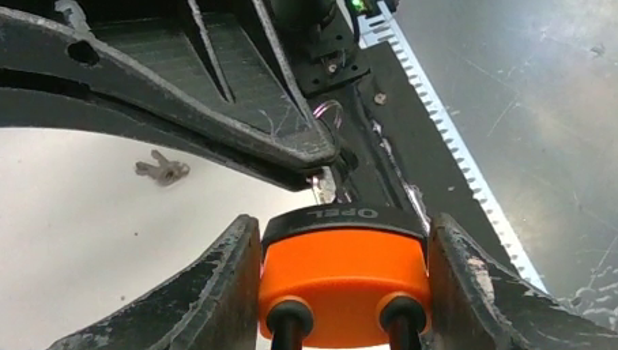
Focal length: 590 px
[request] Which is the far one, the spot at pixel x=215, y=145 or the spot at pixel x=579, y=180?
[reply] spot at pixel x=579, y=180
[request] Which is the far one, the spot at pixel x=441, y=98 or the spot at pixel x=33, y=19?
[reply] spot at pixel x=441, y=98
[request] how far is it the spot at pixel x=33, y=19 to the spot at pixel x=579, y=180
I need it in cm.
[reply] 46.4
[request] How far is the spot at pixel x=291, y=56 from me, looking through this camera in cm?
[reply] 57.6
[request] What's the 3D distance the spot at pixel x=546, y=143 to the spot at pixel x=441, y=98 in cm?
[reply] 10.5
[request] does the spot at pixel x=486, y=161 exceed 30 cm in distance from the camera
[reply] yes
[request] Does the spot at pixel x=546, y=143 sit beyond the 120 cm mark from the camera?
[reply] no
